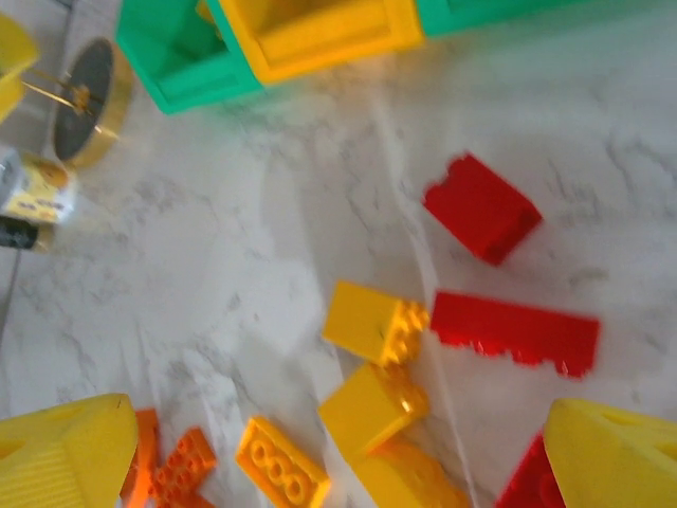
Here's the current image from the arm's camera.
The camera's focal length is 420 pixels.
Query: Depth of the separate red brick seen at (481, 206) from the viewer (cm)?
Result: 17.8 centimeters
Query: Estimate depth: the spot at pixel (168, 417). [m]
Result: 0.329 meters
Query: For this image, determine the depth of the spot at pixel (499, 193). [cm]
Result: 17.5 centimeters
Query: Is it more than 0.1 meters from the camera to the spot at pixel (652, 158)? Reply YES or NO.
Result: YES
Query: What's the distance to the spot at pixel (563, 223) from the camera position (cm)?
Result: 18.7 centimeters
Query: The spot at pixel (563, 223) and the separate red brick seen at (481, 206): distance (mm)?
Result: 42 millimeters
